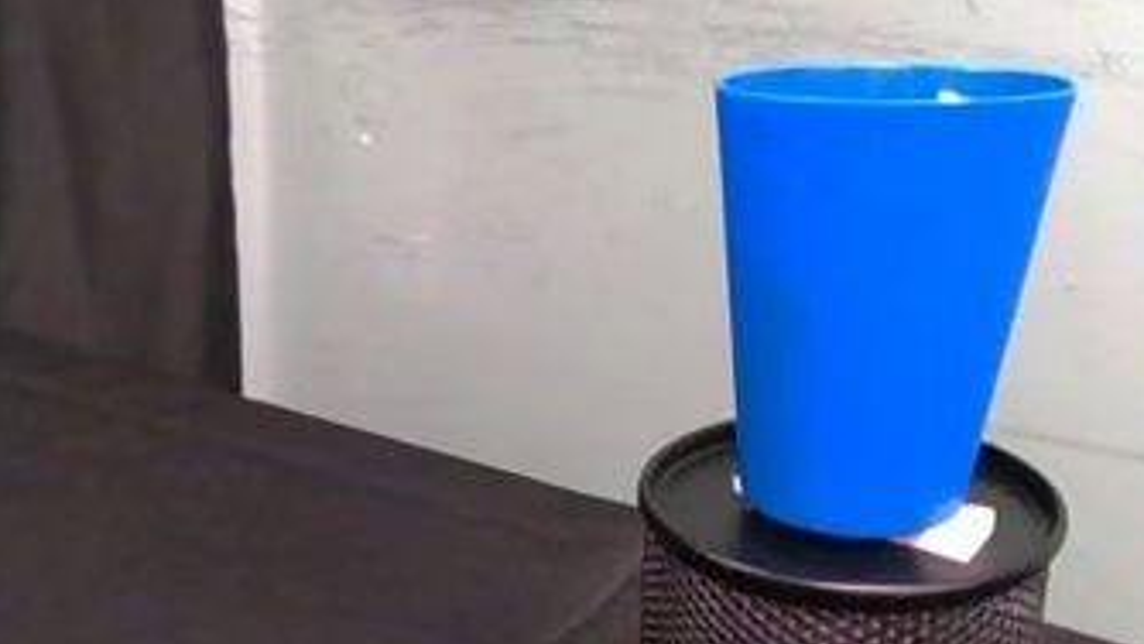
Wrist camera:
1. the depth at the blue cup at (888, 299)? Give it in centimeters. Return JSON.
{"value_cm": 23.2}
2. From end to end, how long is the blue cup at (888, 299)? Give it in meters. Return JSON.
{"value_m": 0.096}
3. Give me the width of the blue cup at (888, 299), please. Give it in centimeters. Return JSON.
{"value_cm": 5.1}
